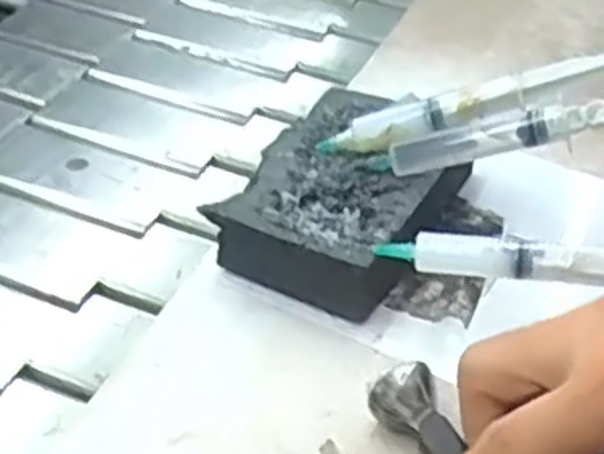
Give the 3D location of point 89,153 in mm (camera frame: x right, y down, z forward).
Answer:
(-132, -46, 589)

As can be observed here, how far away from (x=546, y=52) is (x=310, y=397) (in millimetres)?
329

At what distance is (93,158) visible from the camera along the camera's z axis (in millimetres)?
585

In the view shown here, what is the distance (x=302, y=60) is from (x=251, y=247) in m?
0.31

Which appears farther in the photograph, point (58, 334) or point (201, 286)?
point (58, 334)

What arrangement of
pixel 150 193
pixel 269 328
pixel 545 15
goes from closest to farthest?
pixel 269 328
pixel 150 193
pixel 545 15

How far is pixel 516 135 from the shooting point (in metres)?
0.41

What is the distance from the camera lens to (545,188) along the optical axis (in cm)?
48.7

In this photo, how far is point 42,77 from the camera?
0.65 meters

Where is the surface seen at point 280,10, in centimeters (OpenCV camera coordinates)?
(-1.7, -17.1, 74.7)

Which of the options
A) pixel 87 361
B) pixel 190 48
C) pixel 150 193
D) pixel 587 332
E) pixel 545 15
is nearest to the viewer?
pixel 587 332

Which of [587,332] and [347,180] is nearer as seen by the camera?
[587,332]

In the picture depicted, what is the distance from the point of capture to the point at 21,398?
0.44 m

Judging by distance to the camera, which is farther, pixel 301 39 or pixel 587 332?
pixel 301 39

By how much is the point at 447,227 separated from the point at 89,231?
205 millimetres

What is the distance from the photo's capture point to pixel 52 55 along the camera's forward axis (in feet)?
2.23

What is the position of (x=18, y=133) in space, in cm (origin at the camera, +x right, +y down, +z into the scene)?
(-17.9, -5.8, 60.2)

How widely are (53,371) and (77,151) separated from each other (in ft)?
0.59

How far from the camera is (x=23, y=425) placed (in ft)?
1.40

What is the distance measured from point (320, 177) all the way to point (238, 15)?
34.4 cm

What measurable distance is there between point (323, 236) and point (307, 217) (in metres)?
0.01

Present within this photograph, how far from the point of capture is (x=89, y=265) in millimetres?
510

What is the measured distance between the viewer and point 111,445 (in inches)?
13.86
